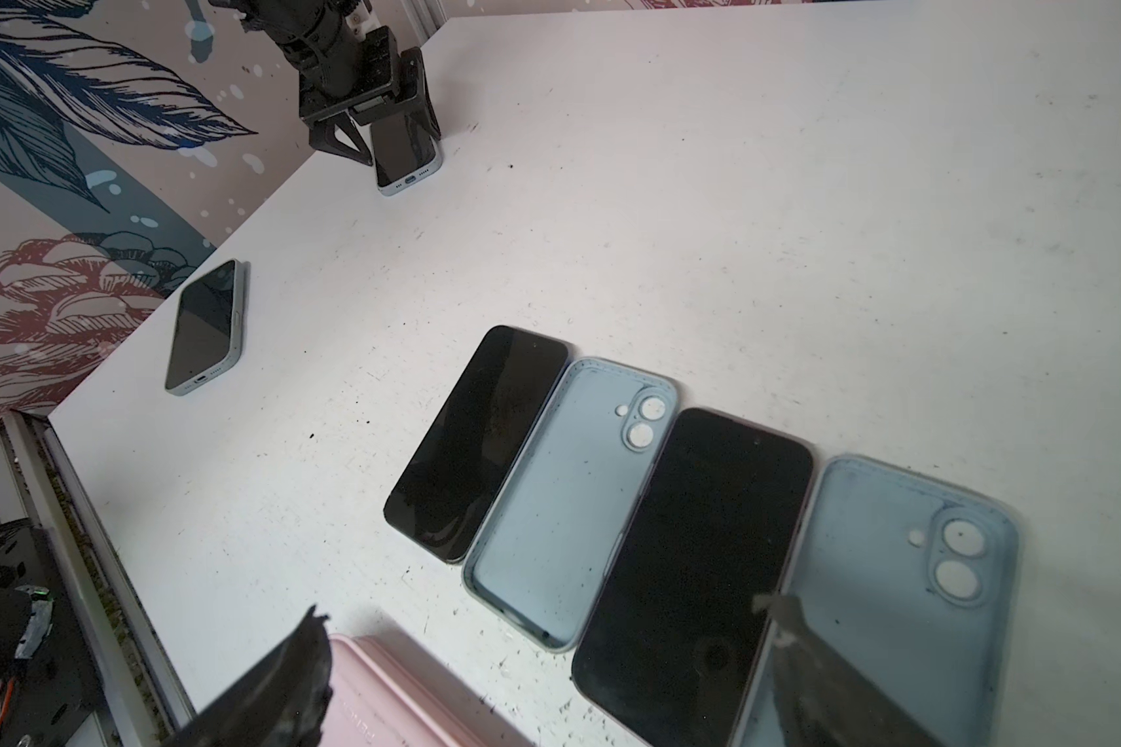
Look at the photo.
Does the grey-blue case near (537, 560) measure less than 4 centimeters from side to side? Answer yes or no.

no

Estimate the camera's range to the grey-blue case near (537, 560). Measure in centimeters. Tell me briefly.

It's roughly 24.1 centimeters from the lens.

If I drew a straight line from the phone near (673, 636) to the grey-blue case near (537, 560), how long would it be in centimeters? Tell me briefly.

Estimated: 7.6 centimeters.

